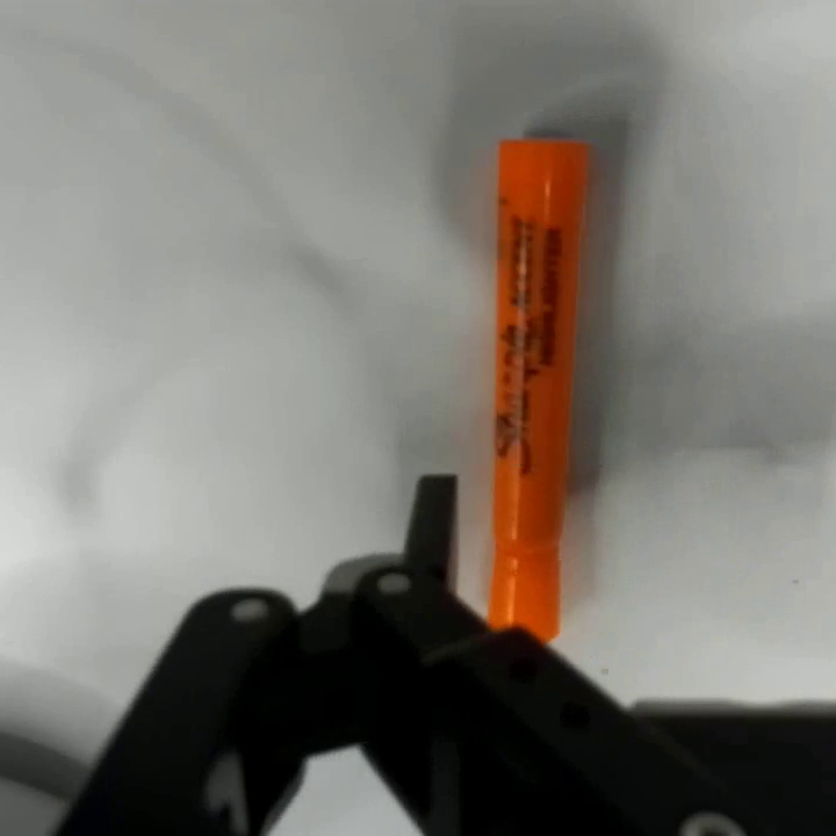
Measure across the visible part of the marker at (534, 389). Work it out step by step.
True span ≈ 1.7 cm
Opposite edges: (495, 388), (571, 391)
Apparent span = √((571 - 495)² + (391 - 388)²) = 76 px
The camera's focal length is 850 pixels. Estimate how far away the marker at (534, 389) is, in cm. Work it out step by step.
Distance = focal length × true span / apparent span = 850 × 1.7 / 76 = 19.0 cm
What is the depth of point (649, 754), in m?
0.078
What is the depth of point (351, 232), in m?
0.196
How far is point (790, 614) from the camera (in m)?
0.219
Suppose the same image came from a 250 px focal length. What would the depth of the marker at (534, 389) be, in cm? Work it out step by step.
Distance = focal length × true span / apparent span = 250 × 1.7 / 76 = 5.6 cm
